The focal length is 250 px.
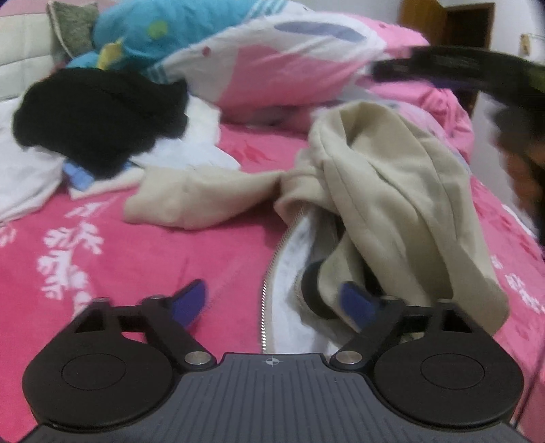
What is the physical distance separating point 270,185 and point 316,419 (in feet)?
0.70

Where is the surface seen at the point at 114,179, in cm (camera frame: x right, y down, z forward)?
(-19.8, -5.7, 27.2)

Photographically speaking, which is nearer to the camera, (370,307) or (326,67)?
(370,307)

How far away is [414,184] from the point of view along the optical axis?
22.4 centimetres

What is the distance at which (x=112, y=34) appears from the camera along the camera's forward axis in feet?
1.30

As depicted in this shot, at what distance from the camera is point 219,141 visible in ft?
1.56

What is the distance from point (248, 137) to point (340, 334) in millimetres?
462

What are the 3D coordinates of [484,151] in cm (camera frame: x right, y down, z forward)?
(161.4, -56.4, 139.0)

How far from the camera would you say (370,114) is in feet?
0.96

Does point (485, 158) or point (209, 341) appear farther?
point (485, 158)

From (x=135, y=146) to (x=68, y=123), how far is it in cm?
10.8

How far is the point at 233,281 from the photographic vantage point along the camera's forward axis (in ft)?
0.64

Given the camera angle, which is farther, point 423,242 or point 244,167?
point 244,167

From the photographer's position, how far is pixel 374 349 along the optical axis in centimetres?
6.4

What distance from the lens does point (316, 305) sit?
0.16 m

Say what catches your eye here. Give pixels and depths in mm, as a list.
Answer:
- beige jacket (392,190): 192 mm
- pink bed (136,252): 199 mm

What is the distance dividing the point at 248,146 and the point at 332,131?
0.23m

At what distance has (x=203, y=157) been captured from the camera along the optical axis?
0.34 metres
